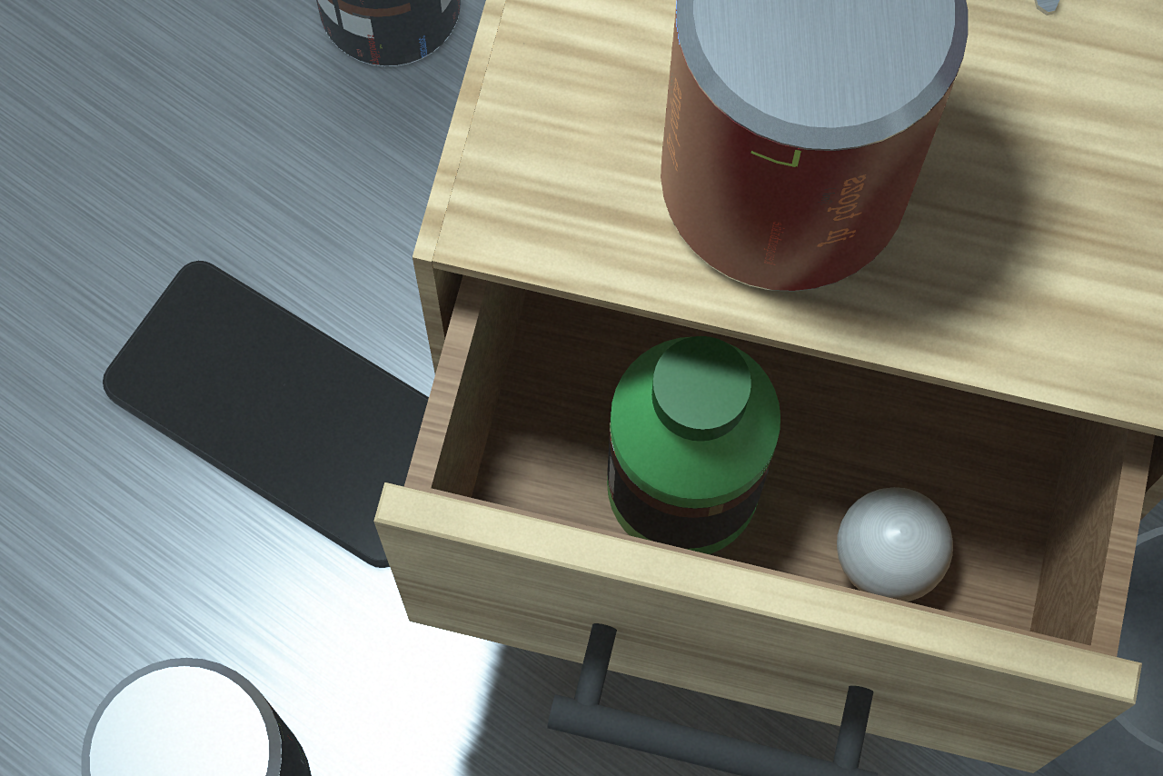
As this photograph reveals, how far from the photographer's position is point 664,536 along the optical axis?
74.7 cm

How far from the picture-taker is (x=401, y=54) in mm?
996

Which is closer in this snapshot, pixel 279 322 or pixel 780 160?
pixel 780 160

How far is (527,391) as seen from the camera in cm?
79.2

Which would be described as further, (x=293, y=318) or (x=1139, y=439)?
(x=293, y=318)

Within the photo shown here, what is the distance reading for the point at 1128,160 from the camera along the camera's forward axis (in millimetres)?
656

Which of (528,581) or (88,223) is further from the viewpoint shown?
(88,223)

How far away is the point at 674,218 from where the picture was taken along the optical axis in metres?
0.64

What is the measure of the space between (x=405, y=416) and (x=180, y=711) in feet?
0.63

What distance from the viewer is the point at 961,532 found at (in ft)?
2.55

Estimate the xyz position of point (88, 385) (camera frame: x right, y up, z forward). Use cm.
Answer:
(-21.7, 0.1, 96.3)

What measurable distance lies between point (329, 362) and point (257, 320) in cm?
3.8

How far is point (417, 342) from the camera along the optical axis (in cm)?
97.0

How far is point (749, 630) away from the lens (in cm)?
64.6

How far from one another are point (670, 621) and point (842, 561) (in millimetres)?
109

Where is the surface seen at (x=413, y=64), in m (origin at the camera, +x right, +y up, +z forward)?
(-0.078, 0.150, 1.011)

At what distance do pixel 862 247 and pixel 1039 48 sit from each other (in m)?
0.10
